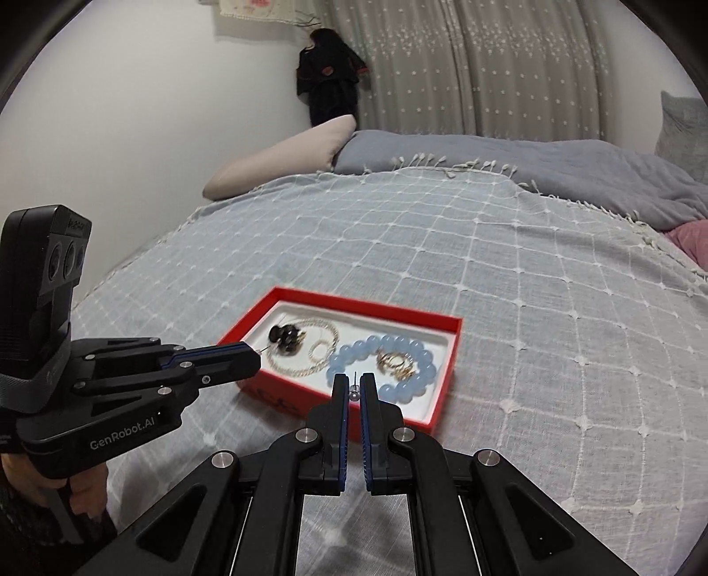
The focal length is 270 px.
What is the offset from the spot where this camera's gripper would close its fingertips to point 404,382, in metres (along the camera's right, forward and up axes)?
(0.032, 0.046, -0.010)

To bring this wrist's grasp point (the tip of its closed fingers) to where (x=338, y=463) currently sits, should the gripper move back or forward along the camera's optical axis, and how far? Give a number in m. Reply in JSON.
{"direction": "back", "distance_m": 0.057}

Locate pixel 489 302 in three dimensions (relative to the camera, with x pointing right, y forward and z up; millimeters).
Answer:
(149, 276, 12)

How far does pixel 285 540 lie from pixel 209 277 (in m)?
0.479

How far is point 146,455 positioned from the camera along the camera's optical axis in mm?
184

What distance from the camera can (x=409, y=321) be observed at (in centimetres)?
21.1

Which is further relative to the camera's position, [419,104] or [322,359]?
[419,104]

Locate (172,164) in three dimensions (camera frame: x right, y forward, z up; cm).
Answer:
(-99.2, 107.9, 80.6)

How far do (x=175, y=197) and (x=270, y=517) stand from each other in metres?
1.616

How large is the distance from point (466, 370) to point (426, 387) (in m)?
0.071

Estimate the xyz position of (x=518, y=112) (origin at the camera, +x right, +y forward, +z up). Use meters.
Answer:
(1.247, 1.381, 1.526)

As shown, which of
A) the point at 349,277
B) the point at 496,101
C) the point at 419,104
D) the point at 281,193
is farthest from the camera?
the point at 419,104

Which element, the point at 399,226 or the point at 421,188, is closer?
the point at 399,226

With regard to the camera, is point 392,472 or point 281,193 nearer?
point 392,472

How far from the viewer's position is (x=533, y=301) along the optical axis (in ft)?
0.873

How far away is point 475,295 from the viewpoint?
28.9cm

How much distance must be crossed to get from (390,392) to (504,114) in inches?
91.52

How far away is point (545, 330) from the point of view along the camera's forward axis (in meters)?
0.230

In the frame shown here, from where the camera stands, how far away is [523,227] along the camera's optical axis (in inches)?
15.10

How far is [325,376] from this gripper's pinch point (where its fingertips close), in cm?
6.7

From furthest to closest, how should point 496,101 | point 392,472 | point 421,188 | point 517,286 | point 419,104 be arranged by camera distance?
point 419,104 > point 496,101 > point 421,188 > point 517,286 > point 392,472

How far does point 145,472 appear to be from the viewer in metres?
0.168

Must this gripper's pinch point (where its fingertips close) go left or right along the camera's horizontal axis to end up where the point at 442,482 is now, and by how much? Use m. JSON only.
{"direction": "right", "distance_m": 0.021}

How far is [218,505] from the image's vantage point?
0.048 meters

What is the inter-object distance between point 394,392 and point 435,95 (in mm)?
2358

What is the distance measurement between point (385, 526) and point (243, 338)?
0.189 meters

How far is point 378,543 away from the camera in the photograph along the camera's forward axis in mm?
124
